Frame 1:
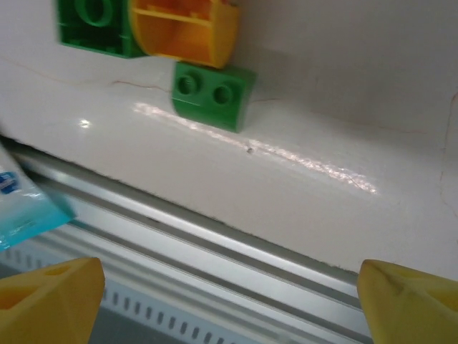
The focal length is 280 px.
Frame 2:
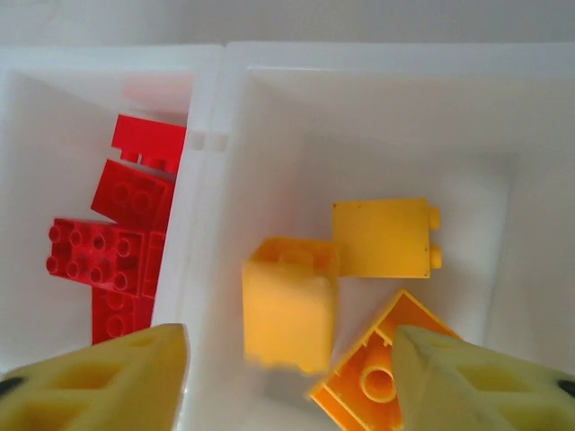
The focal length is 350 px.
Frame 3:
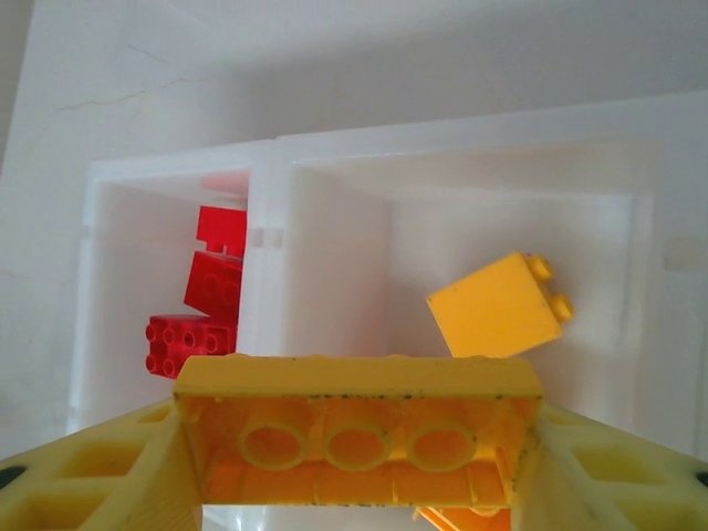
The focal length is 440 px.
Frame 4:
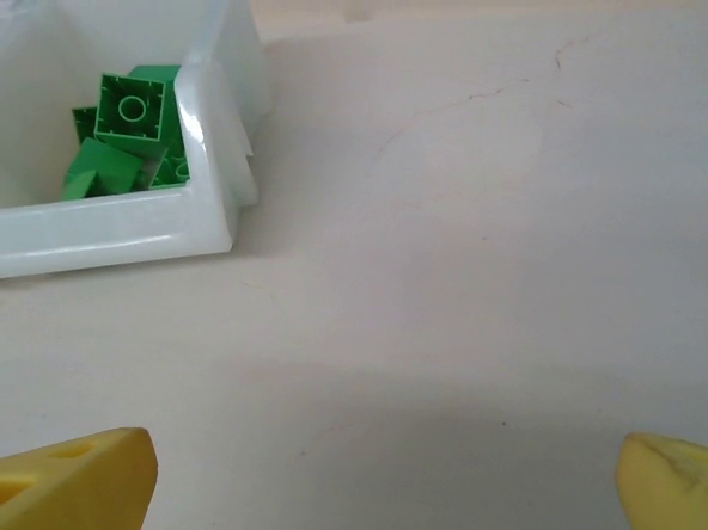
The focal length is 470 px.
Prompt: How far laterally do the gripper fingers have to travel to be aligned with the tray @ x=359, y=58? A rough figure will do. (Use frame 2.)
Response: It's 21 mm to the right.

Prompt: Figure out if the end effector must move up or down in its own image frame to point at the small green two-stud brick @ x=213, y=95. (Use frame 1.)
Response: Head up to aim at the small green two-stud brick @ x=213, y=95.

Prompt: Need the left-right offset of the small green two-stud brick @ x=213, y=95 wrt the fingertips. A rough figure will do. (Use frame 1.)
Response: Maybe 8 mm to the left.

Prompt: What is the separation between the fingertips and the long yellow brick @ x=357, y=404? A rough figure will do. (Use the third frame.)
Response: Around 19 mm, I'd say.

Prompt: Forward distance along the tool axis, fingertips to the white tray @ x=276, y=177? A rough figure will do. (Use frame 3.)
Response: Close to 81 mm.

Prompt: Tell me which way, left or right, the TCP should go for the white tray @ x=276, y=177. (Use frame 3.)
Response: From what I can see, left.

